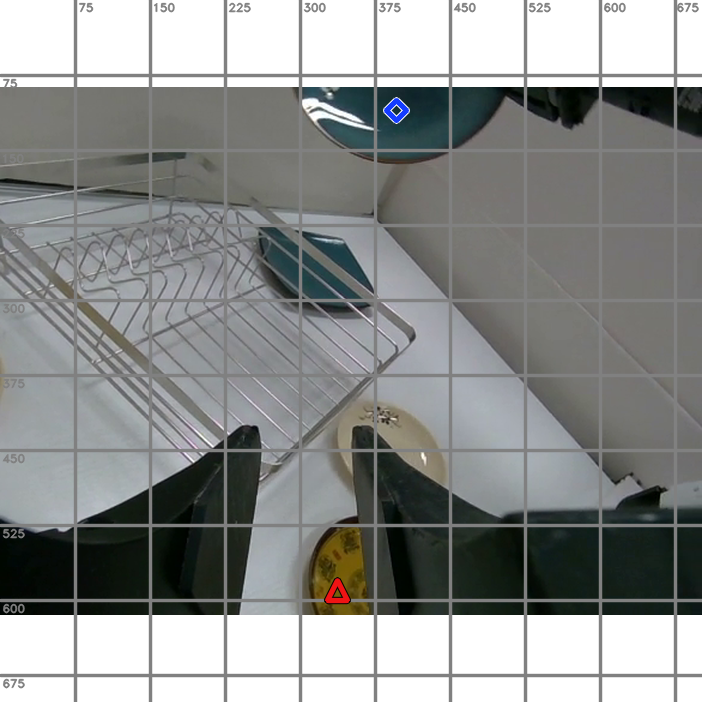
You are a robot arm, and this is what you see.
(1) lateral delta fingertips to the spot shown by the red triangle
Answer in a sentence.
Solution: The TCP must translate sideways to align with the spot shown by the red triangle, by 2.0 cm to the right.
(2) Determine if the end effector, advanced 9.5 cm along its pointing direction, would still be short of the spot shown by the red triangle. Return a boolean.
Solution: false
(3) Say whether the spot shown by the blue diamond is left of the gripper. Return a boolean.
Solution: false
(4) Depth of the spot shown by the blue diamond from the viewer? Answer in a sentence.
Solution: The range from the camera to the spot shown by the blue diamond is 40.6 cm.
